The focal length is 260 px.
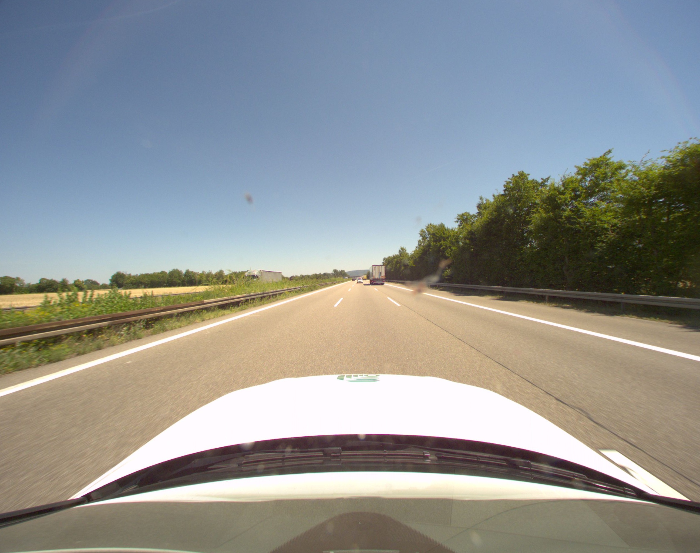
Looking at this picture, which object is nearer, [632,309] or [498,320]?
[498,320]

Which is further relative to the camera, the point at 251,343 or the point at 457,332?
the point at 457,332

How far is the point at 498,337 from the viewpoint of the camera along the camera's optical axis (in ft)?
21.2

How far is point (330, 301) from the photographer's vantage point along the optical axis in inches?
684

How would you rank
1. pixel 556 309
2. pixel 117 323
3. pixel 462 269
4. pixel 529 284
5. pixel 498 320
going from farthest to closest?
pixel 462 269 > pixel 529 284 > pixel 556 309 > pixel 498 320 > pixel 117 323

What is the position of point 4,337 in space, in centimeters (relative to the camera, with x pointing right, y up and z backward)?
(-638, -112, -477)

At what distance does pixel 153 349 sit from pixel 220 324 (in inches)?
122

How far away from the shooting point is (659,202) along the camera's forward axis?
10330 mm

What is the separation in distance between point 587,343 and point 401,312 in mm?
6298

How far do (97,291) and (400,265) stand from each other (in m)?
74.0

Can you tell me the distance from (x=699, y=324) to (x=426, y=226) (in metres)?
40.3

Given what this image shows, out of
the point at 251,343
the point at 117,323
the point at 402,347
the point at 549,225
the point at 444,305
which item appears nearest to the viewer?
the point at 402,347

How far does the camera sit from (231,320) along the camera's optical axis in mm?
9652

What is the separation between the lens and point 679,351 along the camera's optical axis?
5150mm

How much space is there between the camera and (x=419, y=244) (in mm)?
56545

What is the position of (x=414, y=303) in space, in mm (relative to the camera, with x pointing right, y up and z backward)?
(3442, -1609, -15032)

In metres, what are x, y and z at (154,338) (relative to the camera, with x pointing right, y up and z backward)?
(-5.31, -1.67, -6.95)

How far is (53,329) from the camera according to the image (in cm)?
555

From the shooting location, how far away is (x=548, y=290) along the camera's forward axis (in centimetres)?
1387

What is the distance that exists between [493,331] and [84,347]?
9.71m

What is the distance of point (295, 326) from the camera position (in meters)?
8.47

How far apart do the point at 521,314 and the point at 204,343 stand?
10.8 meters

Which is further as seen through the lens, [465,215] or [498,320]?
[465,215]
